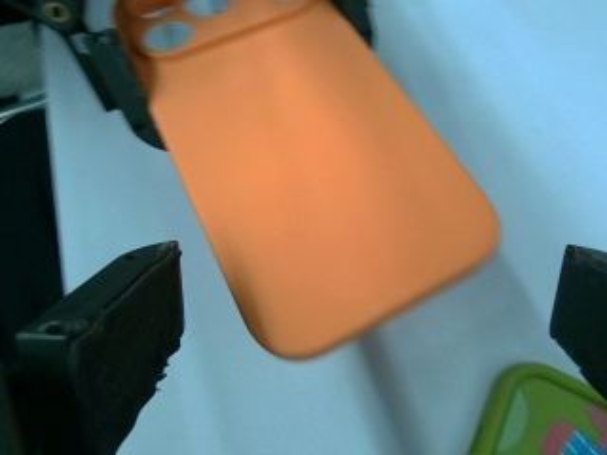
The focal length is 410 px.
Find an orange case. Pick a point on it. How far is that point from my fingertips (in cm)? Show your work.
Where the fingertips would meet: pixel (358, 251), depth ≈ 11.2 cm
Orange case: pixel (344, 207), depth ≈ 12.4 cm
Forward = object depth - fingertip depth = 12.4 - 11.2 = 1.2 cm
Right of the fingertips ≈ -0.3 cm
Down from the fingertips ≈ -1.2 cm
Total distance = √(forward² + right² + down²) = √(1.2² + (-0.3)² + (-1.2)²) = 1.7 cm
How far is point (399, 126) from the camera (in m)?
0.136
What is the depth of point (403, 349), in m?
0.181
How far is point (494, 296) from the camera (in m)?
0.187
